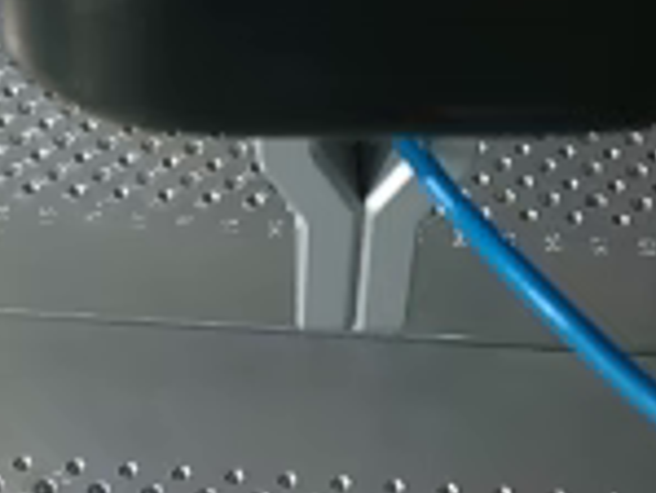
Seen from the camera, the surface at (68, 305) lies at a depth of 54.4cm.
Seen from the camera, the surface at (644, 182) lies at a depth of 60.7cm.
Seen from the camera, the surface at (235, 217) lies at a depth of 58.0cm.
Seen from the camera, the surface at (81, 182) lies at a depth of 58.8cm.
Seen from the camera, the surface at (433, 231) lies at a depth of 58.2cm.
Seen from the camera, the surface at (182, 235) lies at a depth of 57.2cm.
